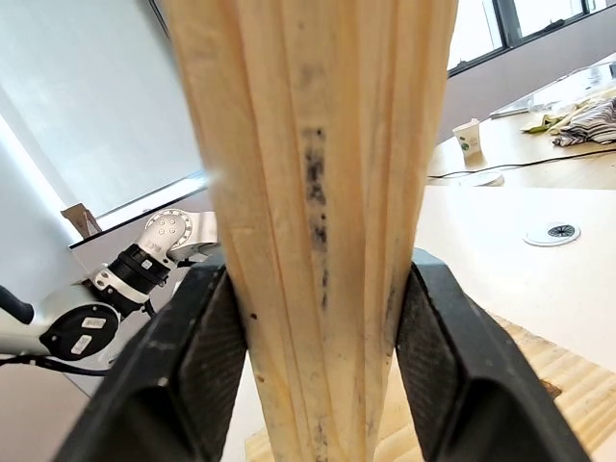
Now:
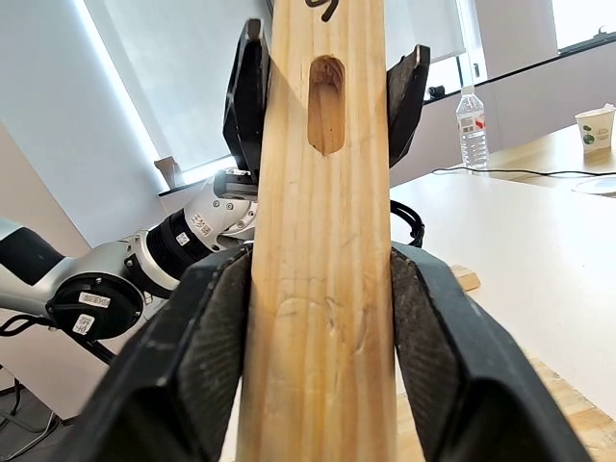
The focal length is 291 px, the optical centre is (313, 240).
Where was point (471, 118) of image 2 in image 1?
hidden
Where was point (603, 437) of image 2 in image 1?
hidden
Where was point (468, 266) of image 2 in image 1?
hidden
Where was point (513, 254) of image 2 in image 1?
[429, 239]
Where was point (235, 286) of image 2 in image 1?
on the gripper
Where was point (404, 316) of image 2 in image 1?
on the gripper
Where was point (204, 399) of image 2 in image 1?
on the gripper
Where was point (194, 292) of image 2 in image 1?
on the gripper
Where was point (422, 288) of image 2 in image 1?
on the gripper
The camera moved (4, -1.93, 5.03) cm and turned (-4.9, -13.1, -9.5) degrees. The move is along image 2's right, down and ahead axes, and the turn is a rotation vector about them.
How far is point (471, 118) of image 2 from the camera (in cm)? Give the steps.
In image 1: hidden, so can't triangulate
Depth ≈ 83.3 cm
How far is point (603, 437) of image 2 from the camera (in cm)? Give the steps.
In image 1: hidden, so can't triangulate
Depth ≈ 14.9 cm
